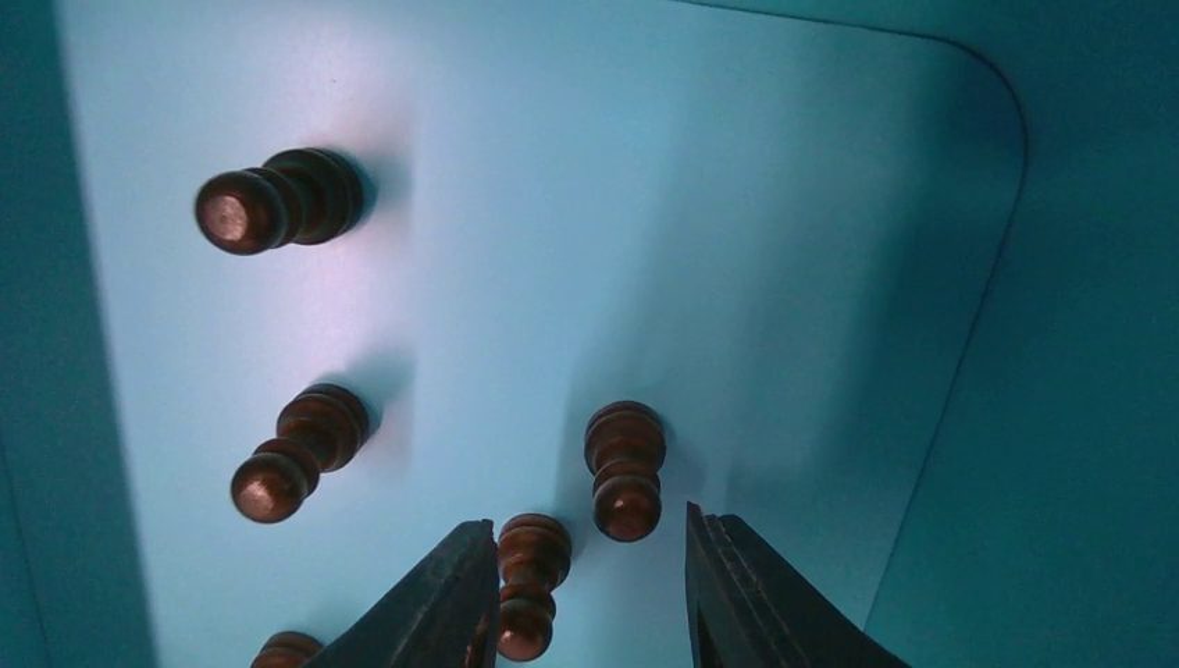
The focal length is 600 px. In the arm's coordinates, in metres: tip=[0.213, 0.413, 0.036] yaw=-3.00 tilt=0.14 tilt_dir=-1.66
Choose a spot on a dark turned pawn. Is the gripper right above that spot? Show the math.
Dark turned pawn: at (321, 430)
Where the gripper would land: (604, 551)
Offset right in the image ≈ -0.049 m
Offset up in the image ≈ 0.015 m
Image right, in the arm's axes = (cos(yaw), sin(yaw)) = (cos(-3.00), sin(-3.00)) = (-0.990, -0.141)
Image up, in the arm's axes = (-sin(yaw), cos(yaw)) = (0.141, -0.990)
Move = offset right * image right + offset up * image up = -0.049 * (-0.990, -0.141) + 0.015 * (0.141, -0.990) = (0.051, -0.008) m
New position = tip + move = (0.213, 0.413) + (0.051, -0.008) = (0.264, 0.405) m
Distance to move = sqrt(0.051^2 + (-0.008)^2) = 0.052 m
Lined up (within 0.02 m)? 0.052 >= 0.02, so no
